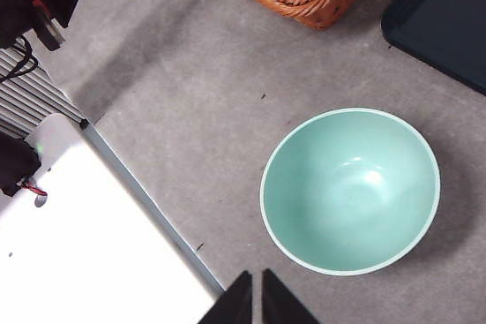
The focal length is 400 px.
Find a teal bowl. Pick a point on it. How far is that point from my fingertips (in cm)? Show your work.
Where the fingertips would meet: pixel (258, 283), depth ≈ 12.3 cm
Teal bowl: pixel (351, 190), depth ≈ 31.9 cm
Ahead = object depth - fingertip depth = 31.9 - 12.3 = 19.6 cm
Right of the fingertips ≈ 7.7 cm
Down from the fingertips ≈ -2.8 cm
Distance = √(ahead² + right² + down²) = √(19.6² + 7.7² + (-2.8)²) = 21.2 cm
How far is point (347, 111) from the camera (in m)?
0.289
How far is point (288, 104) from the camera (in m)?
0.375
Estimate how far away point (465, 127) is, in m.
0.306
